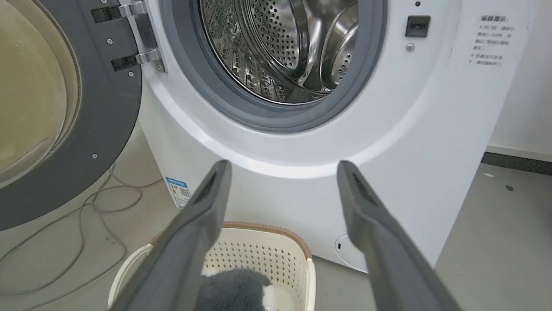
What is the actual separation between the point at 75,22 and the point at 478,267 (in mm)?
849

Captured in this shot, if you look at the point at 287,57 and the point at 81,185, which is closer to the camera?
the point at 81,185

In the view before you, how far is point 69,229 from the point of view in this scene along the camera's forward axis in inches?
29.53

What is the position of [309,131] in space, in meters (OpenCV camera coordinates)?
(0.054, -0.038, 0.419)

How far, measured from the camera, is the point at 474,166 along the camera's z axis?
31.8 centimetres

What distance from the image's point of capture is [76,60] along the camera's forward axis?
0.386 m

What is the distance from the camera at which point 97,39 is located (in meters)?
0.394

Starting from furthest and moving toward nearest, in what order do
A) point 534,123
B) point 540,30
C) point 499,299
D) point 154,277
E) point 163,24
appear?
point 534,123, point 540,30, point 499,299, point 163,24, point 154,277

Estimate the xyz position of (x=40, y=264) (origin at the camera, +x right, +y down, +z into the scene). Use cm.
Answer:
(-59.4, 27.5, 65.8)

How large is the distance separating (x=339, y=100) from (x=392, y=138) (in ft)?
0.288

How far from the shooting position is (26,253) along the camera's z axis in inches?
27.10

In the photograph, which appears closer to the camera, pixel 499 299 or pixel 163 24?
pixel 163 24

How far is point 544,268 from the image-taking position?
524 mm

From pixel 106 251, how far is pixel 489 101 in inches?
32.55

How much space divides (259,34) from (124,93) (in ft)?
1.422

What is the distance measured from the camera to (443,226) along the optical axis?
38.7cm

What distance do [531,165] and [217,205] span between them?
99.6 cm

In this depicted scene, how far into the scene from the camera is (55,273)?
632mm

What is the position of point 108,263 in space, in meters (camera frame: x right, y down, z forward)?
(-0.407, 0.262, 0.645)

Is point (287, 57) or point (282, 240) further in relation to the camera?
point (287, 57)

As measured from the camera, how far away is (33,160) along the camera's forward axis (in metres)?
0.405

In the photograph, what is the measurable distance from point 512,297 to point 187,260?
68.2 centimetres

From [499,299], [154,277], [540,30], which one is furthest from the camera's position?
[540,30]
